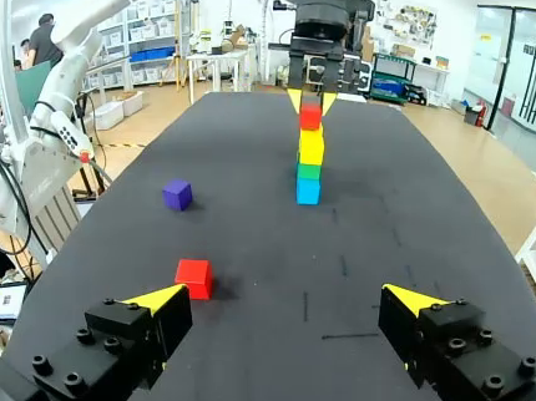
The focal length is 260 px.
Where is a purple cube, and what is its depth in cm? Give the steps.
Position in the image: (177, 193)
Endpoints: (177, 179), (177, 211)
Span in pixels = 211 − 179 = 32 px
True span ≈ 4.4 cm
Depth = focal length × true span / span in pixels = 260 × 4.4 / 32 = 35.8 cm
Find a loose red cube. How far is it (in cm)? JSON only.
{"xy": [192, 275], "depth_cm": 23.2}
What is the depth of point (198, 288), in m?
0.230
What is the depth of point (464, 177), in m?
2.088
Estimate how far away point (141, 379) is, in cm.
5.4
